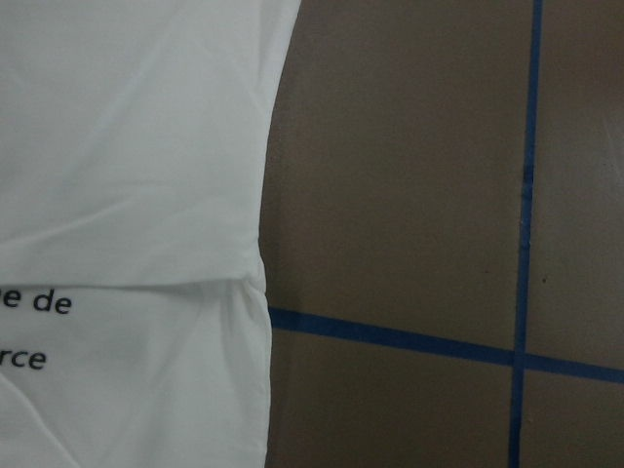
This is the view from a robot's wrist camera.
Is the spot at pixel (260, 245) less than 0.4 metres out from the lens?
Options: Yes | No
Yes
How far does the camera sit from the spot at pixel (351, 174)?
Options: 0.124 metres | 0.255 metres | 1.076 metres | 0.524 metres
0.255 metres
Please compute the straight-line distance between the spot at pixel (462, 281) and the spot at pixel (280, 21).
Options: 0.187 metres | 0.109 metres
0.187 metres
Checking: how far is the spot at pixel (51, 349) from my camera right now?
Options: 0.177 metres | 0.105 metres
0.177 metres
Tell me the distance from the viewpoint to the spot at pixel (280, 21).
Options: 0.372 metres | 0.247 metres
0.247 metres
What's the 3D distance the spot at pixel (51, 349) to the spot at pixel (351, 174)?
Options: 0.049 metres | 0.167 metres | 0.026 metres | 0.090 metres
0.167 metres
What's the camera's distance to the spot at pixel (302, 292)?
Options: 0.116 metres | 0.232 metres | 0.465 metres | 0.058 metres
0.232 metres
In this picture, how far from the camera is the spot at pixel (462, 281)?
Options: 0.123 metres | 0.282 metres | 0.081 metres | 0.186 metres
0.282 metres
